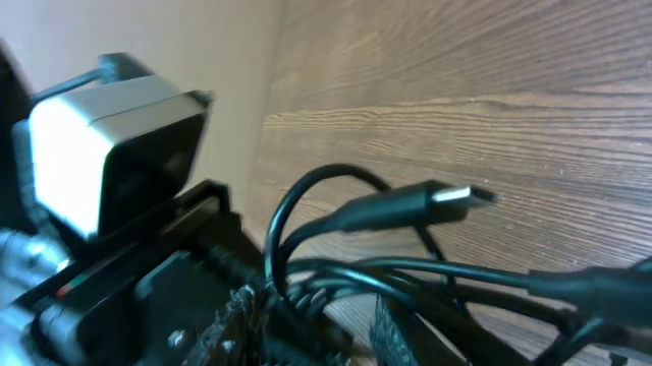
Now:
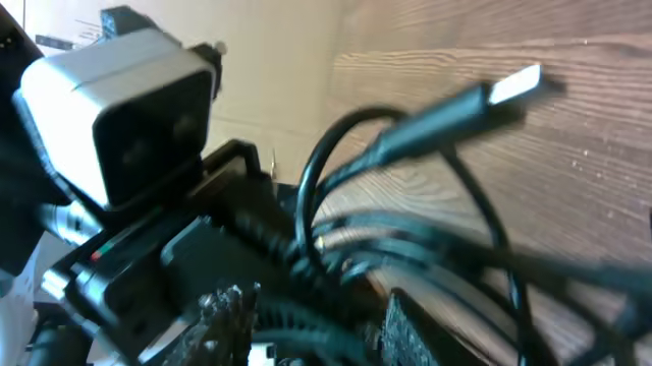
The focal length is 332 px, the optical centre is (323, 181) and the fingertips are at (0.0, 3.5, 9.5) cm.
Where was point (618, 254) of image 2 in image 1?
[521, 256]
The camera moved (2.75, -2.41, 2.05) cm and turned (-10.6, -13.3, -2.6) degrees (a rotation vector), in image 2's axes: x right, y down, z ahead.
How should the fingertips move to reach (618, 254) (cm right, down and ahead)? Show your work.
In image 1: (521, 256)
Lens distortion: small
Without the rotation = (521, 256) rotated by (10.6, 13.3, 2.6) degrees = (633, 213)
Shift in y = 213 − 254 = -41 px
Pixels from centre = 213 − 181 = 32 px
Depth = (focal length × move down − pixels from centre × move ahead) / shift = (332 × (-2.41) − 32 × 2.05) / (-41) = (-800.12 − 65.6) / (-41) = -865.72 / (-41) = 21.1 cm
Right of the camera ≈ 19.1 cm
Down from the camera ≈ 4.7 cm
Offset = (right, down, depth) − fingertips = (19.1, 4.7, 21.1) − (0.0, 3.5, 9.5) = (19.1, 1.2, 11.6) cm
Is that point where the fingertips would close? no
